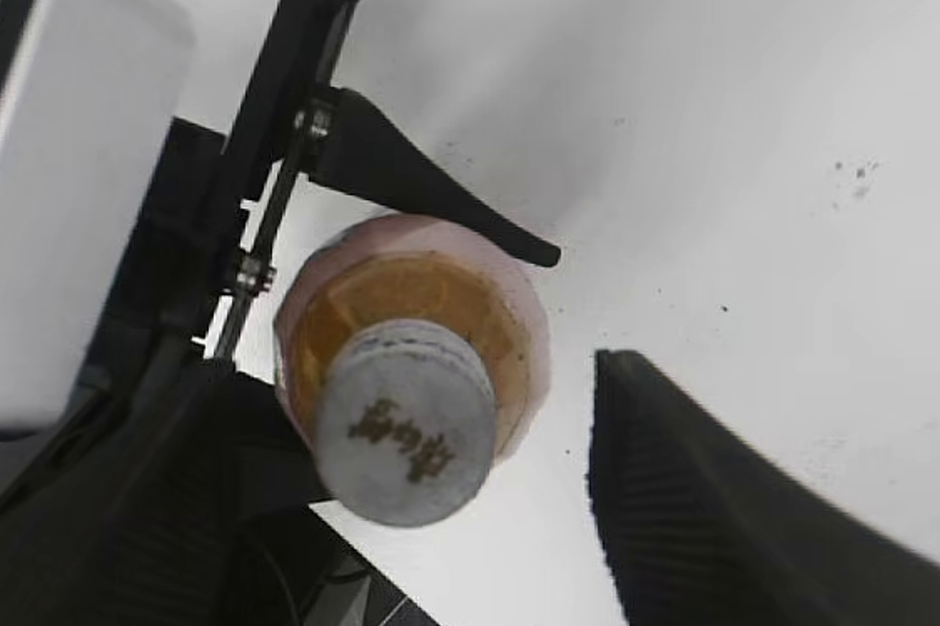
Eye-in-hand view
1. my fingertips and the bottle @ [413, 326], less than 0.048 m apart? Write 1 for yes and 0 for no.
1
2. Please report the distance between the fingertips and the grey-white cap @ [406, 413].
approx 0.4 in
